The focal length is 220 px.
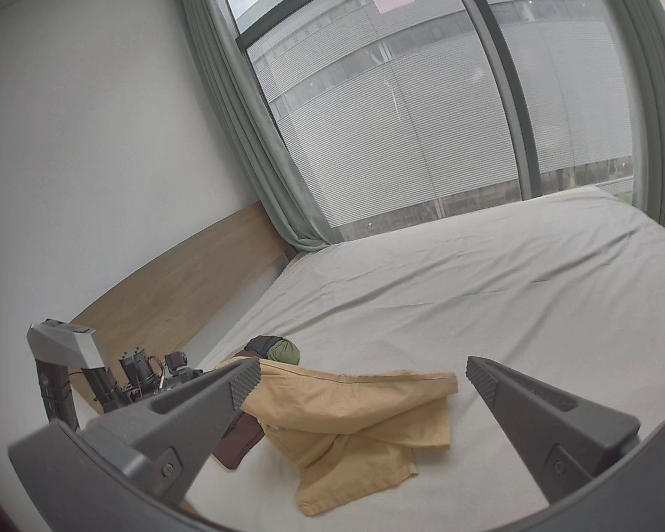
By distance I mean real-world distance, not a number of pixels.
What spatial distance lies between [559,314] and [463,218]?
787 mm

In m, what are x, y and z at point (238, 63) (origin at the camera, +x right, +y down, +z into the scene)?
(-0.644, -1.245, 1.036)

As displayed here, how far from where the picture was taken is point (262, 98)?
1255mm

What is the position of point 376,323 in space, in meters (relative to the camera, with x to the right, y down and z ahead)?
(0.138, 0.185, 0.691)

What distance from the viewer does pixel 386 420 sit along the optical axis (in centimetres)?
39.7

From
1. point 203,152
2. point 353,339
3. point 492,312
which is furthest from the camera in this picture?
point 203,152

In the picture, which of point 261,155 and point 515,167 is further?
point 261,155

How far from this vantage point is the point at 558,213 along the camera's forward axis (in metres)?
0.648

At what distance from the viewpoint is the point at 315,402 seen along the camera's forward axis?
368 millimetres

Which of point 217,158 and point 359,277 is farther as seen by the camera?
point 217,158

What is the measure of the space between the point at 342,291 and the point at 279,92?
135.9 centimetres

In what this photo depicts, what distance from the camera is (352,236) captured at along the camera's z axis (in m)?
1.582

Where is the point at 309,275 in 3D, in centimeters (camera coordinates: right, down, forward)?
(-13.0, 5.2, 125.3)

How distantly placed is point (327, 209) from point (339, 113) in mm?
650

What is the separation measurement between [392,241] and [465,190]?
552 mm

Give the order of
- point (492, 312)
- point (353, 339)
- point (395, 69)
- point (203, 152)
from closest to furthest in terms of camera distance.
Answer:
point (492, 312) < point (353, 339) < point (395, 69) < point (203, 152)

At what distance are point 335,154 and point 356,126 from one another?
222 millimetres

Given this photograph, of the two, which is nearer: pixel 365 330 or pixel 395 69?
pixel 365 330

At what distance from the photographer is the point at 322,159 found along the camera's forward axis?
1.380 meters

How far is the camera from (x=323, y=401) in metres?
0.370

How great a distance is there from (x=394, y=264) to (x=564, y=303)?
669 millimetres

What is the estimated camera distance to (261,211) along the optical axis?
1478 millimetres

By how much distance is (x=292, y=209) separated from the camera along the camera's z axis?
144.4cm
